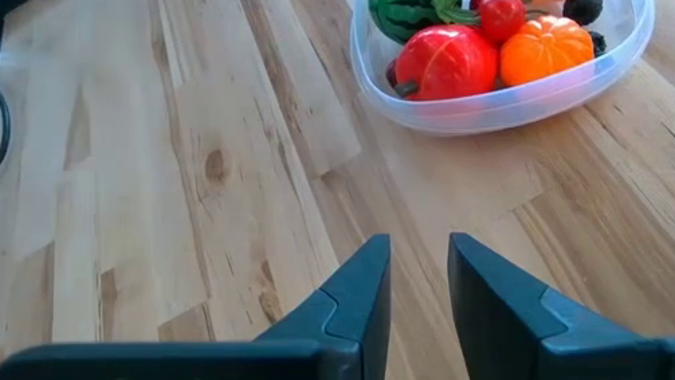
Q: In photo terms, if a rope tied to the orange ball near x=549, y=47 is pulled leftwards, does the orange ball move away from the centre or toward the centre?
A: Toward the centre.
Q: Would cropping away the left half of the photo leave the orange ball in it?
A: Yes.
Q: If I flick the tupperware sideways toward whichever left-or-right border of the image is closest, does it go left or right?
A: Right.
